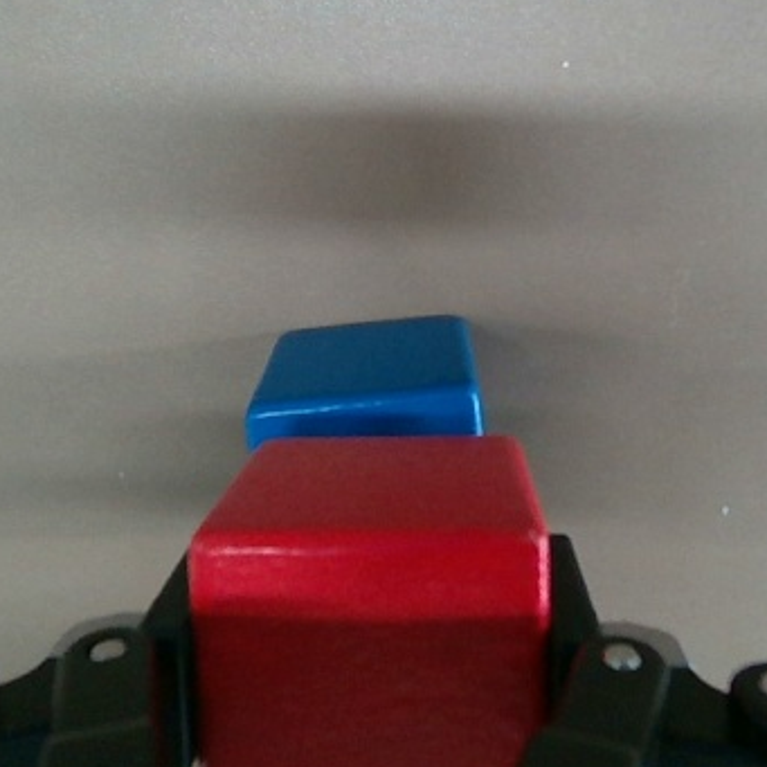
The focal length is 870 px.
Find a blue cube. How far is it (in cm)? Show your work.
Pixel: (372, 383)
Opposite edges: (256, 387), (478, 374)
Size in the image = √((478 - 256)² + (387 - 374)²) = 222 px
Real size ≈ 4.9 cm
Distance from the camera = focal length × real size / size in the image = 870 × 4.9 / 222 = 19.2 cm
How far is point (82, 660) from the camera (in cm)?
11.2
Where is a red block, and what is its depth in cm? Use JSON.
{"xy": [372, 603], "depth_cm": 12.5}
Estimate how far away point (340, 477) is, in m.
0.15
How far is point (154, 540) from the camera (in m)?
0.24
